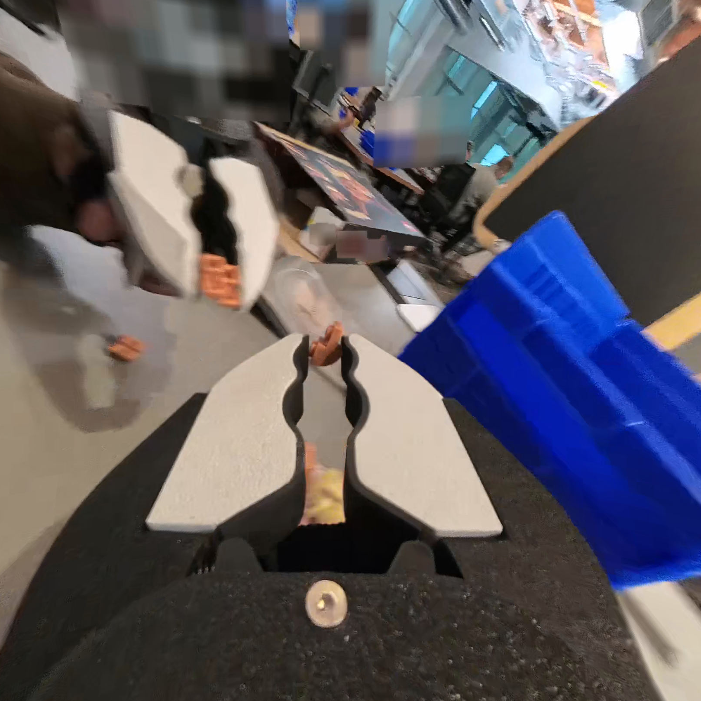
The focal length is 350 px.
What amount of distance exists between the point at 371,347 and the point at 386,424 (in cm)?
3.7

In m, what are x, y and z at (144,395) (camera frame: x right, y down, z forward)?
(-0.141, 0.031, 0.228)

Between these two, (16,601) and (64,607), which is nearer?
(64,607)

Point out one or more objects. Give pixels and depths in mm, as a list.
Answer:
- loose orange brick (124, 350): 232 mm

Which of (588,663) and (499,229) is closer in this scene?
(588,663)

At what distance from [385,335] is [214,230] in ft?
1.142

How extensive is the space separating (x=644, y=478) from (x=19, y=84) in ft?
1.317

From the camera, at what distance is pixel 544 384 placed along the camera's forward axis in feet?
0.751

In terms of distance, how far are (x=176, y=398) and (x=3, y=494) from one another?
0.102m

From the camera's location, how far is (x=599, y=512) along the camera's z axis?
0.202 metres

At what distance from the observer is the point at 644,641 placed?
38.6 cm

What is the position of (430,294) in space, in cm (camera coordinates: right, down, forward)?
(16.4, -11.7, 75.0)

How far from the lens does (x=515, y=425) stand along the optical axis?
0.237m

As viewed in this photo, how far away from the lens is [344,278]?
550 millimetres

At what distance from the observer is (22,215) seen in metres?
0.217

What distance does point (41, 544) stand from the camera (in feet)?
0.491

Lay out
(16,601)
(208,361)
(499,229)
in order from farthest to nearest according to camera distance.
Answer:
(499,229) → (208,361) → (16,601)

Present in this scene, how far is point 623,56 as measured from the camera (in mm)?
3931
